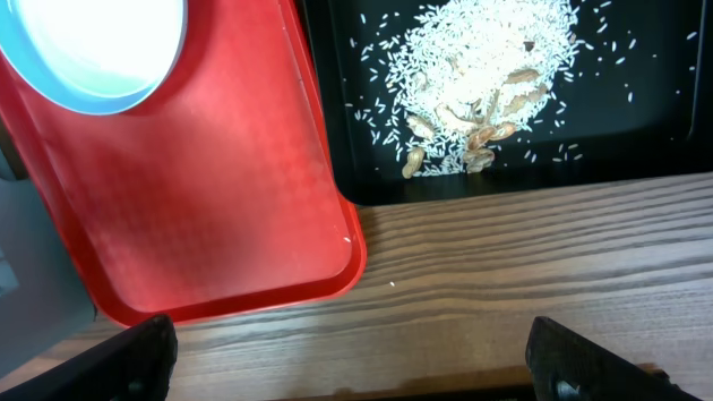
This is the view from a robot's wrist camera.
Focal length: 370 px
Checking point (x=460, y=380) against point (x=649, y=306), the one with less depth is point (x=649, y=306).
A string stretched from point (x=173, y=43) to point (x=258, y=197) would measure six inches.
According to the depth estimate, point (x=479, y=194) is ten inches from the camera.
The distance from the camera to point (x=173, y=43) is eleven inches.
